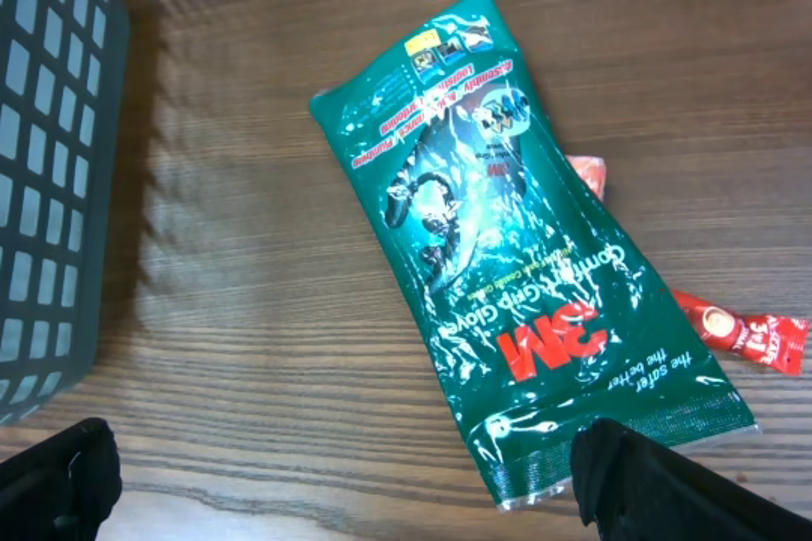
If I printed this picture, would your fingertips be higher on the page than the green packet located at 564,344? no
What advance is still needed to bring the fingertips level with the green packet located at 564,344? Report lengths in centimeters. ~15.6 cm
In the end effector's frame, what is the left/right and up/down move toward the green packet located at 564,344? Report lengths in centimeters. right 11.9 cm, then down 8.4 cm
